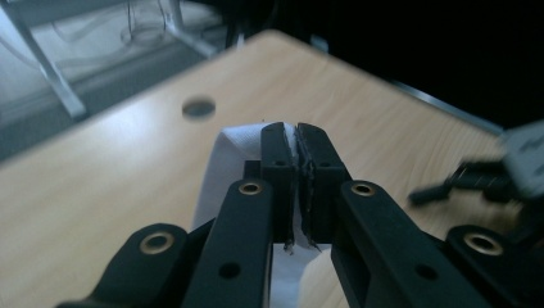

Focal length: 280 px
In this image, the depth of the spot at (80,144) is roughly 14.1 in.
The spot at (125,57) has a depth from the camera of 62.6 in.
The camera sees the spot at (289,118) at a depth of 16.0 in.
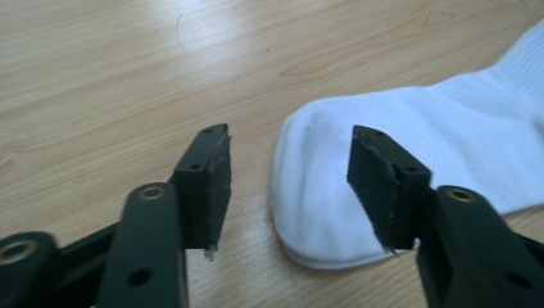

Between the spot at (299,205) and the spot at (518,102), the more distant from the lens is the spot at (518,102).
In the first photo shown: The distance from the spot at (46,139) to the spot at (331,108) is 50.1 in.
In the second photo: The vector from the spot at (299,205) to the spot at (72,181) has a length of 4.4 in.
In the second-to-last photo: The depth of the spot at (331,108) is 16.8 in.
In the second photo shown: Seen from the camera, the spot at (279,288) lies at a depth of 4.6 in.
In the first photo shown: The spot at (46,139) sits 45.7 in from the camera.
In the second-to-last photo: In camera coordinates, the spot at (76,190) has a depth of 12.4 in.
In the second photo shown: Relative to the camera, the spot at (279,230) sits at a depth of 4.8 in.
